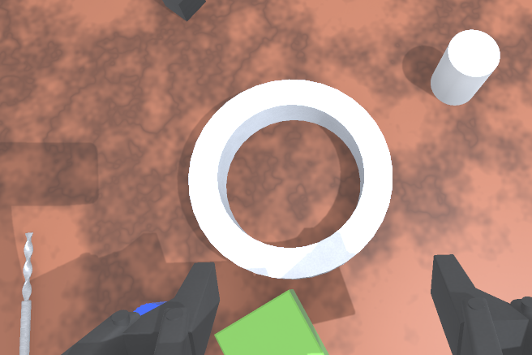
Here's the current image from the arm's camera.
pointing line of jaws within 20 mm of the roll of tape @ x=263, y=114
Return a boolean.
False

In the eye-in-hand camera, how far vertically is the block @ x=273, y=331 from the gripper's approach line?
Approximately 50 mm down.

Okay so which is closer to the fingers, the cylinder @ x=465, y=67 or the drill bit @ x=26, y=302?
It's the cylinder.

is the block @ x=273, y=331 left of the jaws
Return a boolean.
True

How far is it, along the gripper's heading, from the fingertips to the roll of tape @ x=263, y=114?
Roughly 112 mm.

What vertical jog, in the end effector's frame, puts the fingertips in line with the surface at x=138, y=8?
Go 72 mm up.

